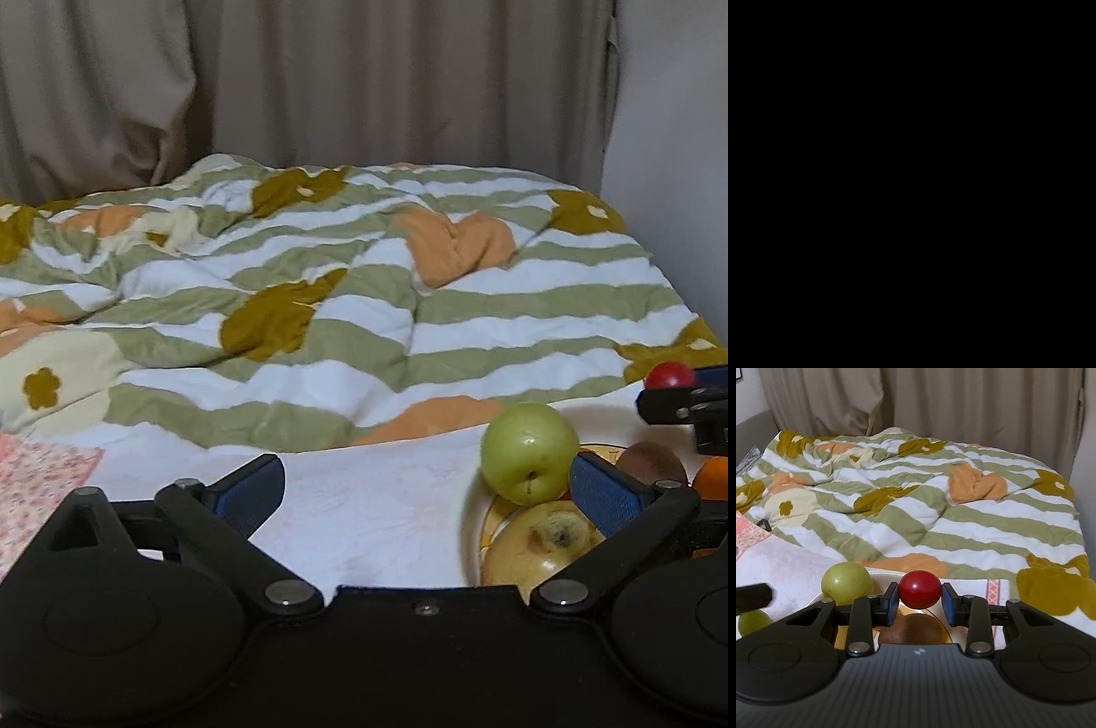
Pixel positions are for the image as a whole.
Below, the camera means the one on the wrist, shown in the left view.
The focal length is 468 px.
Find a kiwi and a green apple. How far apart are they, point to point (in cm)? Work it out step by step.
Kiwi: at (651, 462), depth: about 24.3 cm
Green apple: at (530, 453), depth: about 22.1 cm
Gap in the image plane: about 8.1 cm
Depth gap = 24.3 - 22.1 = 2.2 cm
Straight-line distance = sqrt(gap in the image plane^2 + depth gap^2) = sqrt(8.1^2 + 2.2^2) = 8.4 cm
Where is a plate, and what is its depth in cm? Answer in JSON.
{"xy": [475, 532], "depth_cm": 24.1}
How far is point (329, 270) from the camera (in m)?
0.739
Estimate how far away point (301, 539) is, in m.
0.247
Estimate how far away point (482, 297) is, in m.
0.741
